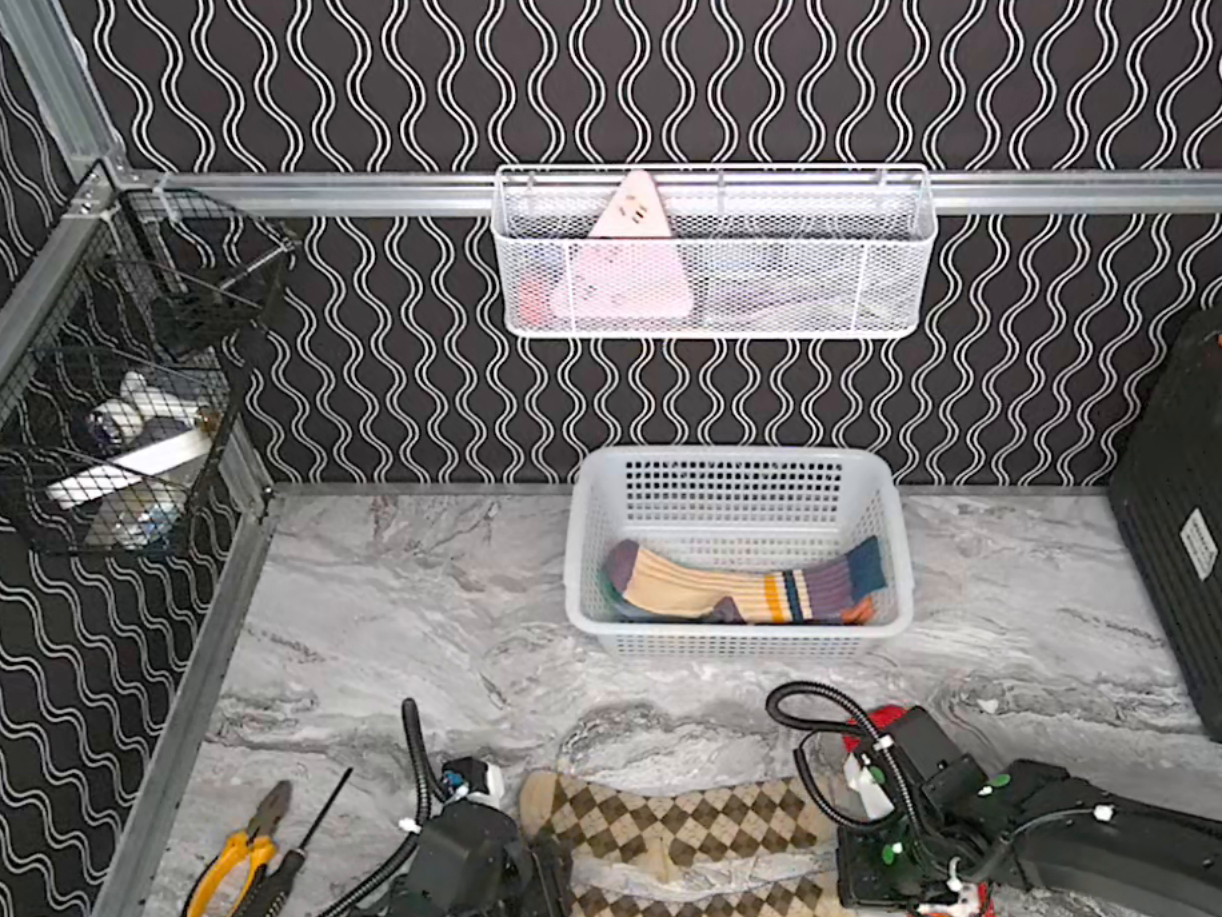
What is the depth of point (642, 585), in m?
1.096
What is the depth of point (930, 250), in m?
0.886
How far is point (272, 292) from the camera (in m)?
0.903
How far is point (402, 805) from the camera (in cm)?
96.8
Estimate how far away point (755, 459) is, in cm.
124.0
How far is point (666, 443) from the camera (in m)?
1.220
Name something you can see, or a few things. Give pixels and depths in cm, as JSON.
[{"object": "cream purple striped sock", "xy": [637, 578], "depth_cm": 110.4}, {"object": "white plastic basket", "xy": [690, 553], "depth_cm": 115.8}, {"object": "white items in black basket", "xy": [136, 485], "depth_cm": 74.4}, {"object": "pink triangular item", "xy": [631, 266], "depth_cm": 87.8}]
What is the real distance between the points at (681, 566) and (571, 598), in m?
0.169
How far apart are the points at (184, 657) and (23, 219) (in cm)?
47.6
